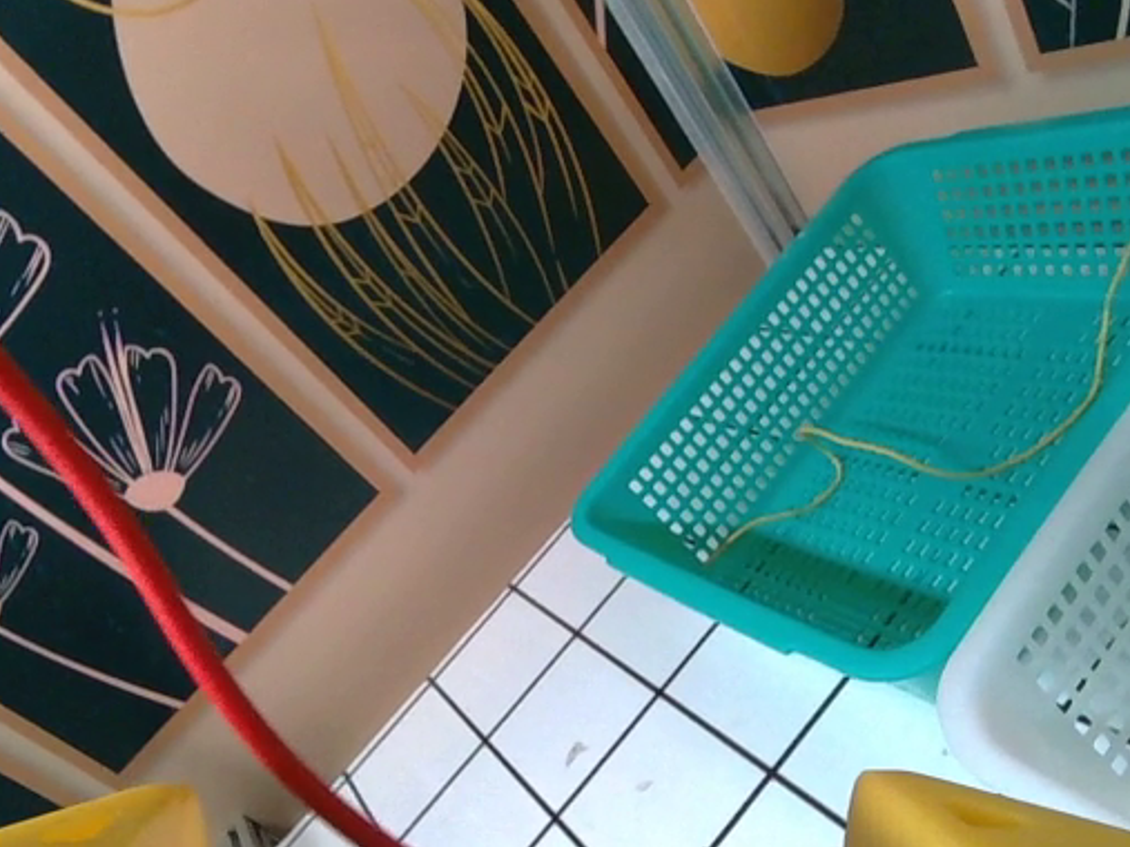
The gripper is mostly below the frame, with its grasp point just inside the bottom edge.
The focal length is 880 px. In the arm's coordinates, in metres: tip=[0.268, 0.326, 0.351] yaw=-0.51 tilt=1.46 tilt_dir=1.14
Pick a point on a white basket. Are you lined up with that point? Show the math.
White basket: pixel (1077, 685)
Going straight down, the gripper lands: below the picture
Error right in the picture: about 0.079 m
Error up in the picture: about 0.181 m
Picture right, in the arm's axes = (cos(yaw), sin(yaw)) = (cos(-0.51), sin(-0.51)) = (0.873, -0.488)
Picture up, in the arm's axes = (-sin(yaw), cos(yaw)) = (0.488, 0.873)
Move = error right * picture right + error up * picture up = 0.079 * (0.873, -0.488) + 0.181 * (0.488, 0.873) = (0.157, 0.119) m
Goal = tip + move = (0.268, 0.326) + (0.157, 0.119) = (0.425, 0.445) m
Length of the move = sqrt(0.157^2 + 0.119^2) = 0.197 m
Lined up (within 0.02 m)? 0.197 >= 0.02, so no
